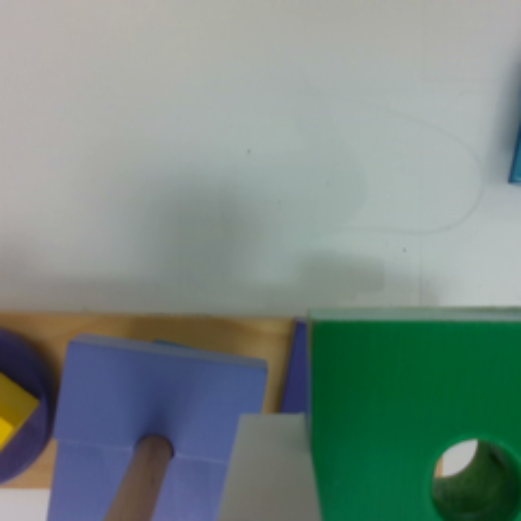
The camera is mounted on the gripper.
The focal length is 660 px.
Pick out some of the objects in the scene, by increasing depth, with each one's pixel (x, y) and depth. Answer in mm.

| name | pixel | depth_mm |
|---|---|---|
| blue block | [116, 394] | 256 |
| purple block | [296, 389] | 308 |

